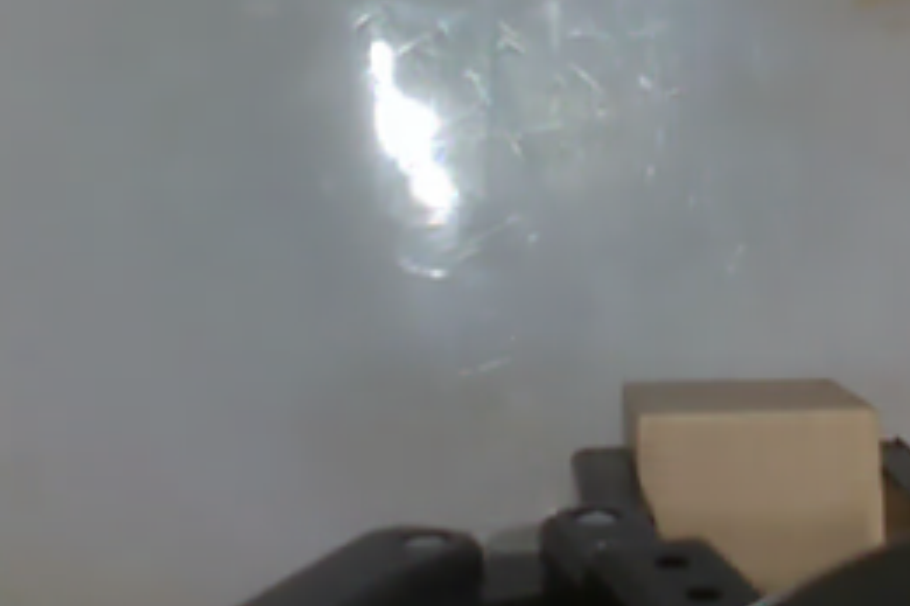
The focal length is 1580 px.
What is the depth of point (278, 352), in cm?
23.3
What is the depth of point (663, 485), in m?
0.17
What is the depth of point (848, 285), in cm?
23.0
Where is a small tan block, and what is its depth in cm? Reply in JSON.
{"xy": [757, 446], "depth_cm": 16.8}
